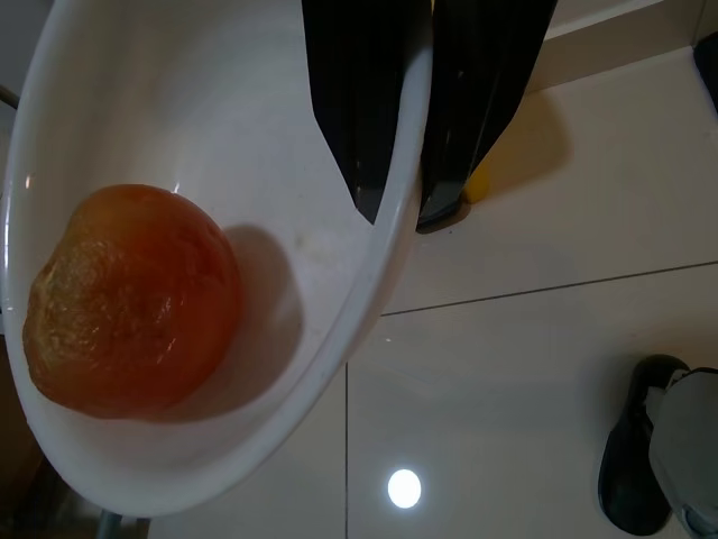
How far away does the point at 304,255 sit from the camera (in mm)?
127

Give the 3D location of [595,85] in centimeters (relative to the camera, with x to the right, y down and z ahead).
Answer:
(36.8, -29.8, 68.7)

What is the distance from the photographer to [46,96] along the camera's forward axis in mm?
159

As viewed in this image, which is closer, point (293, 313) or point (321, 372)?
point (321, 372)

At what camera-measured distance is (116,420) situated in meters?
0.13

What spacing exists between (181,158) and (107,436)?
0.10 meters

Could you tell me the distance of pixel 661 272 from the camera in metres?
0.59

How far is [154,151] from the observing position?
0.558ft

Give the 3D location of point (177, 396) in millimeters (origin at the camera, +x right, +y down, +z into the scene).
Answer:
(-49, 33, 120)

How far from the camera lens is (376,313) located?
7.5cm

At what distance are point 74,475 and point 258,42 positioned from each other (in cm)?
13.7

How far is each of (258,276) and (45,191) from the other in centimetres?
10.0

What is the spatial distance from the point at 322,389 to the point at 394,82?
5.0cm

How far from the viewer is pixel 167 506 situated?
98 mm

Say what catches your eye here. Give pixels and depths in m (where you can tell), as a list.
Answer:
- white bowl (226, 444)
- orange-red round fruit (132, 297): 0.111 m

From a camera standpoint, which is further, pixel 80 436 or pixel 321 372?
pixel 80 436

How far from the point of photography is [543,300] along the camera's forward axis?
0.64 meters

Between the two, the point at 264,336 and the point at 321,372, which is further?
the point at 264,336
